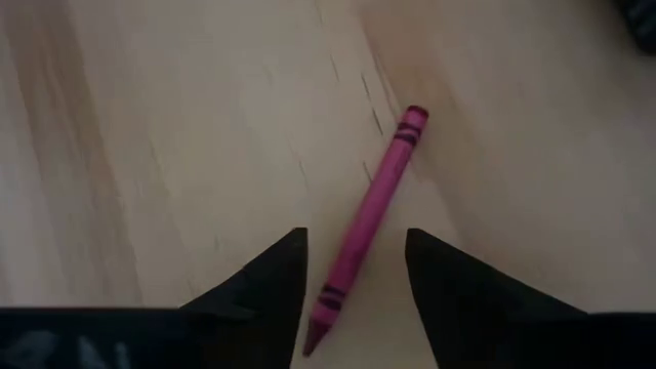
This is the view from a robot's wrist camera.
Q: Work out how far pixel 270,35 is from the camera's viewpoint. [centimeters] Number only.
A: 13.0
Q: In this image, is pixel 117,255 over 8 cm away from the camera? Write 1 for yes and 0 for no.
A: 1
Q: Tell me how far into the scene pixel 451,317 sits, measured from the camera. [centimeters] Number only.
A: 7.6
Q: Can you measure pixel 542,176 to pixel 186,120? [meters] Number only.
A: 0.133
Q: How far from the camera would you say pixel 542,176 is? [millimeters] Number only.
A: 116
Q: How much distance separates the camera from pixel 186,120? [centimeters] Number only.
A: 12.7
